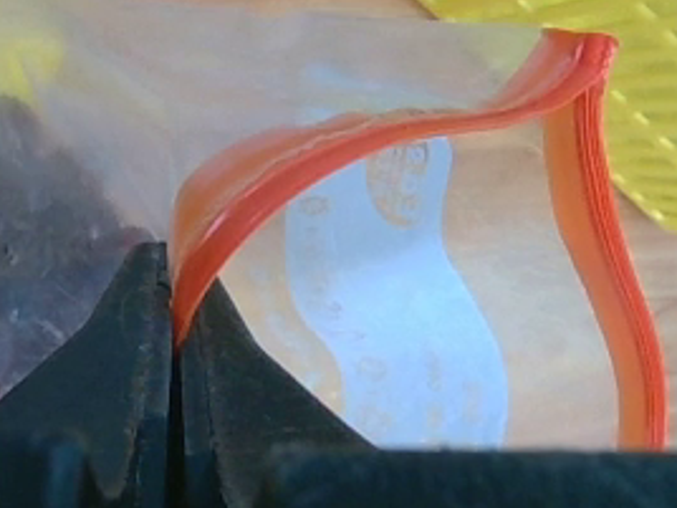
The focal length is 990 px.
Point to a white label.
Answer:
[380,276]

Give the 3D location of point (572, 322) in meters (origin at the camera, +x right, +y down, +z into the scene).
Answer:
(0.106, 0.030, 0.484)

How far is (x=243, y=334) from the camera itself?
11.1cm

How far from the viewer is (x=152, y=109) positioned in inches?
14.71

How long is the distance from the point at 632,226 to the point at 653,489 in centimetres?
48.4

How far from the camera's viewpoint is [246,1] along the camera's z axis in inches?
15.61

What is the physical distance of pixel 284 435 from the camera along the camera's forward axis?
84 mm

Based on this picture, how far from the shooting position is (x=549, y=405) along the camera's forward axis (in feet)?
1.566

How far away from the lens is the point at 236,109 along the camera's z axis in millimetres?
391

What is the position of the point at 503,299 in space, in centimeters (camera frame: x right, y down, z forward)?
(7.2, 1.9, 46.3)

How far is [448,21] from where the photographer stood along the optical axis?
42.7 centimetres

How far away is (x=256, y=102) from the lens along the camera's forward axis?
1.298 ft

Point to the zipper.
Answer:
[612, 226]

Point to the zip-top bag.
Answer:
(367, 125)
